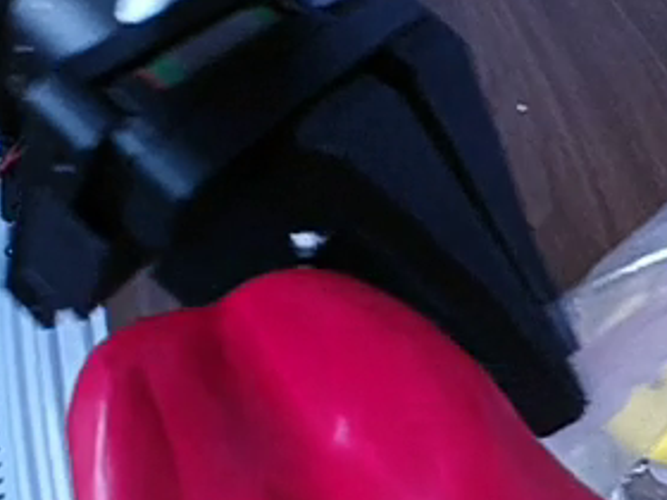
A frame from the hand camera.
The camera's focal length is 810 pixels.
From the lens, the spot at pixel (370, 144) is about 128 millimetres away.
Comparing how far the spot at pixel (622, 146) and the spot at pixel (484, 155) are from the camera, the nearer is the spot at pixel (484, 155).
Seen from the camera, the spot at pixel (289, 413) lies at a depth of 89 millimetres.
The distance from the camera to the spot at pixel (563, 194) exceeds that to the spot at pixel (141, 101) by 304 millimetres.
The depth of the spot at pixel (79, 305) is 140 millimetres.
The distance separating the spot at pixel (622, 146) and the spot at pixel (141, 101) is roughly 353 millimetres.
